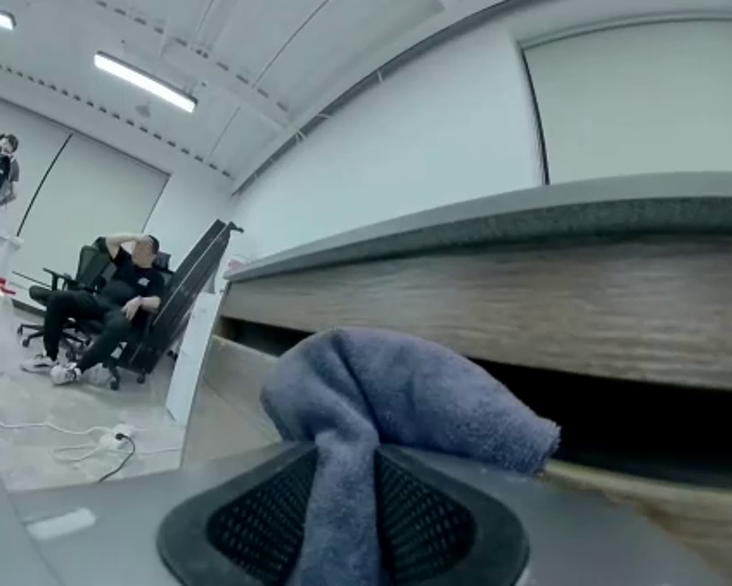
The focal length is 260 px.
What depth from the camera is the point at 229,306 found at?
1.035 feet

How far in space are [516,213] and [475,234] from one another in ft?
0.065

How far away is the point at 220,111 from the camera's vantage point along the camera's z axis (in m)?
2.253

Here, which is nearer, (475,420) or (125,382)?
(475,420)

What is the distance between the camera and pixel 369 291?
0.145m

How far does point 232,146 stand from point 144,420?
3078mm

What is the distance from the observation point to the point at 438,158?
95.8cm

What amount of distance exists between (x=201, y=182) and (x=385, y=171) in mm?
3241

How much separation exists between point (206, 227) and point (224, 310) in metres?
3.591

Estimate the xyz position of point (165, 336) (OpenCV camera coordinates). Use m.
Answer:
(-1.810, 0.357, 1.946)

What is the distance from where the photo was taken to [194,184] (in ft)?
10.091

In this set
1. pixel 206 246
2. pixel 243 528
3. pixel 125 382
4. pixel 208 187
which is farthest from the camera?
pixel 208 187

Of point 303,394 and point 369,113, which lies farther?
point 369,113

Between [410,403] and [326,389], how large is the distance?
0.115 ft

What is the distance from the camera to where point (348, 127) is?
165.9cm

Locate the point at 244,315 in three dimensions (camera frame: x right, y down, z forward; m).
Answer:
(-0.132, 0.023, 0.264)

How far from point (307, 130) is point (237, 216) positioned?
1342 millimetres

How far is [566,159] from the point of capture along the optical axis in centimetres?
80.8

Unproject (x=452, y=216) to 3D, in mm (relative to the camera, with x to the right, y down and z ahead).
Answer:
(38, -34, 112)

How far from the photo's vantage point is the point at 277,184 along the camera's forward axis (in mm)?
2232

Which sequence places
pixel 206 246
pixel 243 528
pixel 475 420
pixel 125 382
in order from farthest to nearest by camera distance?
pixel 206 246, pixel 125 382, pixel 475 420, pixel 243 528

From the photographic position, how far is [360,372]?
0.102m

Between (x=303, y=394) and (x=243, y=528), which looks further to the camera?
(x=303, y=394)
